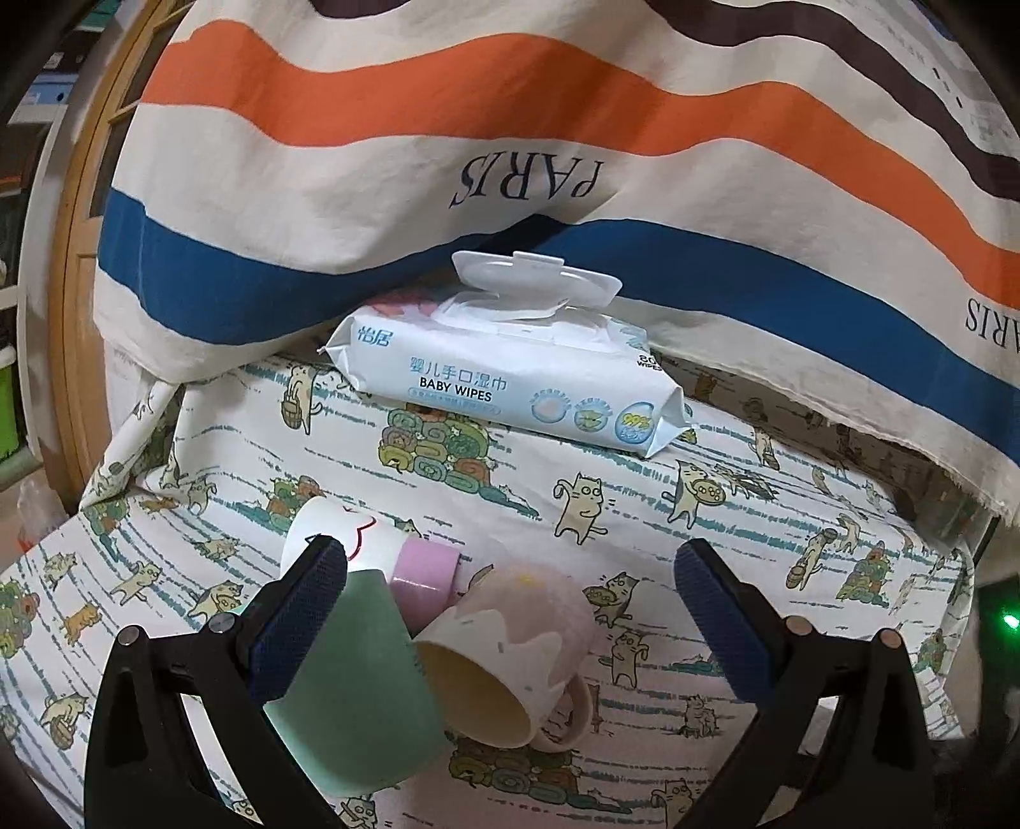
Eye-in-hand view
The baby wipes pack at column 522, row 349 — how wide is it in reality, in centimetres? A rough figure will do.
10 centimetres
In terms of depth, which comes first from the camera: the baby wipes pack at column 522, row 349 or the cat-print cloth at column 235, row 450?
The baby wipes pack
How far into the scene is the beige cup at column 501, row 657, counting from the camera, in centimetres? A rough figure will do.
15 centimetres
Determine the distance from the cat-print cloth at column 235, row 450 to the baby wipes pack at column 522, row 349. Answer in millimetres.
255 millimetres
